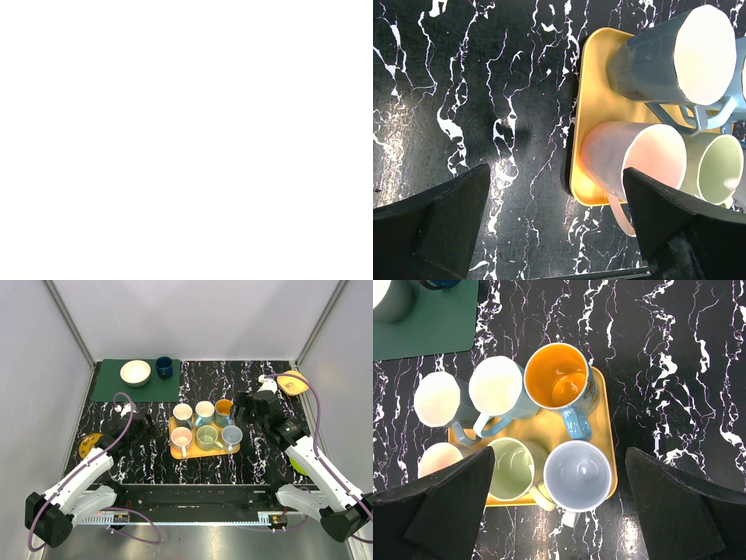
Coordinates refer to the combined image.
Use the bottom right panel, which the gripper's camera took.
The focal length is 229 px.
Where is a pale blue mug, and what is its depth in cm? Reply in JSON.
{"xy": [578, 475], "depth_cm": 34.6}
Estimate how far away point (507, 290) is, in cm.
45.9
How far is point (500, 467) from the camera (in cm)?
35.9
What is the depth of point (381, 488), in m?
0.486
